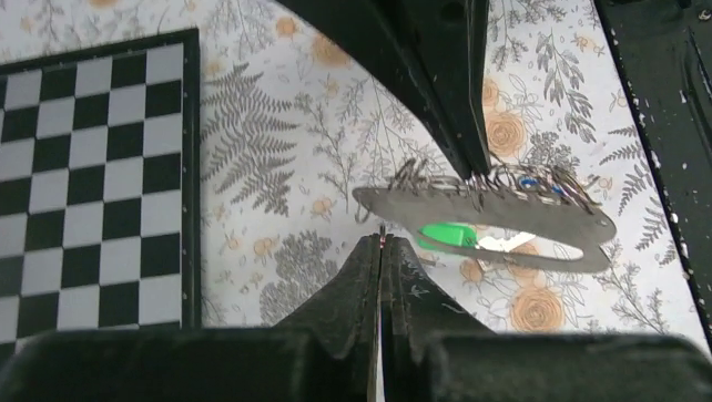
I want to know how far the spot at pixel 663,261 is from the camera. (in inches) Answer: Maybe 13.4 in.
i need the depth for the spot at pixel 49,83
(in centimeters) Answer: Roughly 47.1 cm.
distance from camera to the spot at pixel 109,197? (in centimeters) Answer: 42.6 cm, roughly.
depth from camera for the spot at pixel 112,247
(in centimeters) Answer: 41.4 cm, roughly.
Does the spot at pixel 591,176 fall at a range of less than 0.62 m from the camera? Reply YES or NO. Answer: YES
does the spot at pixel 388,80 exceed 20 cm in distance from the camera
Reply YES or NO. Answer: NO
